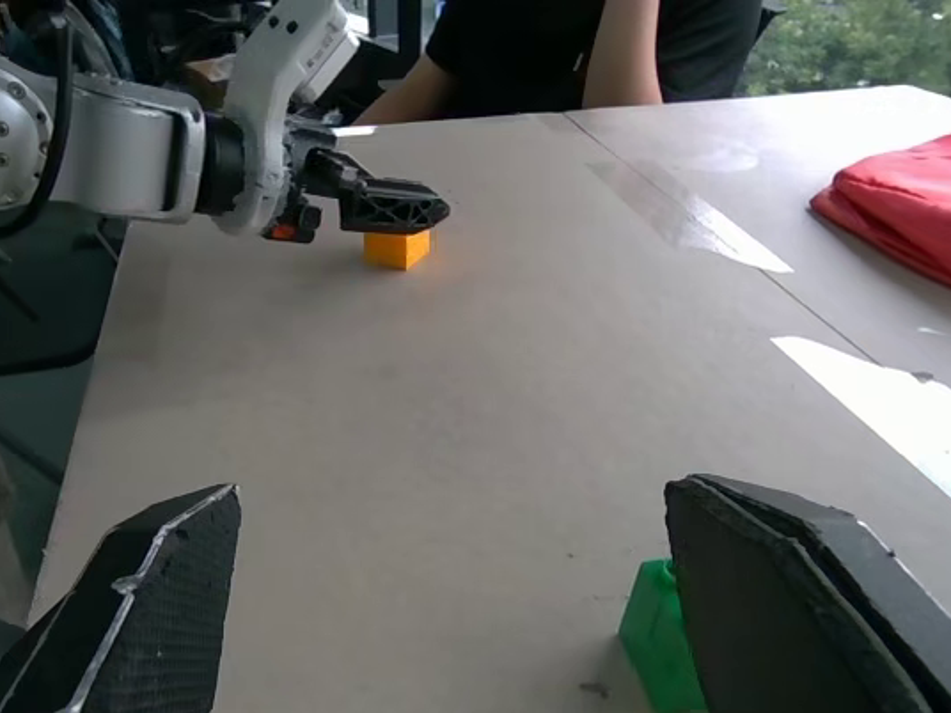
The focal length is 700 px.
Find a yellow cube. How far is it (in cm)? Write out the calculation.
Position in the image: (384, 249)
Opposite edges: (364, 253), (429, 249)
Span in pixels = √((429 − 364)² + (253 − 249)²) = 65 px
Physical span ≈ 4.0 cm
Distance from the camera = focal length × physical span / span in pixels = 700 × 4.0 / 65 = 43.1 cm
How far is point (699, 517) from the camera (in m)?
0.088
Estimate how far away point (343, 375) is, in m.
0.342
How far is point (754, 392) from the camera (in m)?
0.321
